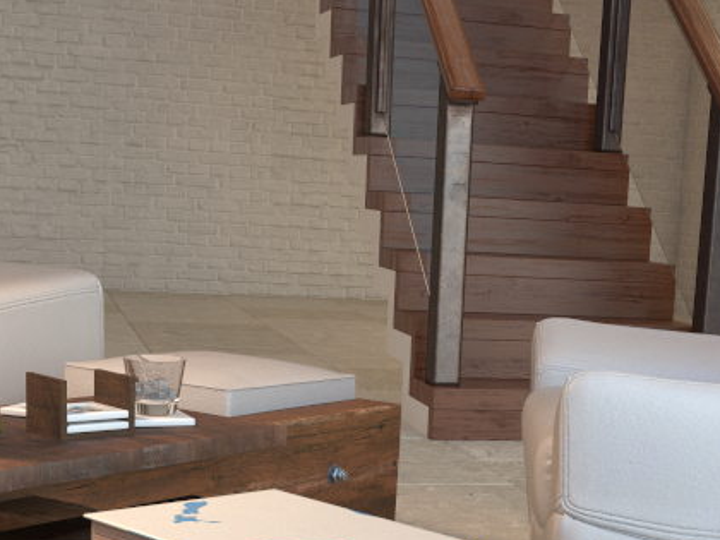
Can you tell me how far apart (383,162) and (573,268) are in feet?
2.68

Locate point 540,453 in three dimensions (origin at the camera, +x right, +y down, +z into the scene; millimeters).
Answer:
(254, 257, 2088)

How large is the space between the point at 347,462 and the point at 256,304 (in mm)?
6630

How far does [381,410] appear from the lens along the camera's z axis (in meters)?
2.71

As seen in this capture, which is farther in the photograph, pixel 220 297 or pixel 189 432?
pixel 220 297

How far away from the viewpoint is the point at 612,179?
5.66 metres

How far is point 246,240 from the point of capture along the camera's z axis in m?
9.92

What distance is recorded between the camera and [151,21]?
9.72 meters

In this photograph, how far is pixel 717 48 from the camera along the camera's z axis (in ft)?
16.1

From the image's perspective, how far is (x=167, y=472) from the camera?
2.29 m

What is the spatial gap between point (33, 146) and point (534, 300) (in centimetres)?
525

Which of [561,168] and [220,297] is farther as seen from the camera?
[220,297]

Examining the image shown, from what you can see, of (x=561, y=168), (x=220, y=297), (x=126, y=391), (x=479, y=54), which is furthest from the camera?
(x=220, y=297)

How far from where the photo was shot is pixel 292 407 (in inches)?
105

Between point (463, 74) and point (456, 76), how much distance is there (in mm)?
26

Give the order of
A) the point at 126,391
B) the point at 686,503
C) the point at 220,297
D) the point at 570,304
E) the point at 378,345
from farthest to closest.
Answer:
the point at 220,297 > the point at 378,345 > the point at 570,304 > the point at 126,391 > the point at 686,503

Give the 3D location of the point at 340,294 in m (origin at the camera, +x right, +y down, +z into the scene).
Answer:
(-0.12, 0.17, 10.07)

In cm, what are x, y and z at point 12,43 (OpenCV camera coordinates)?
(-205, -132, 955)

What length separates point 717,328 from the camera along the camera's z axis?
4.77 metres

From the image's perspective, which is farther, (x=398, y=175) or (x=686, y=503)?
(x=398, y=175)

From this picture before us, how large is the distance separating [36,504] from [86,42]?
789cm

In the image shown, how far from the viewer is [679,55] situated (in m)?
5.15

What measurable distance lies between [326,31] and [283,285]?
3865mm
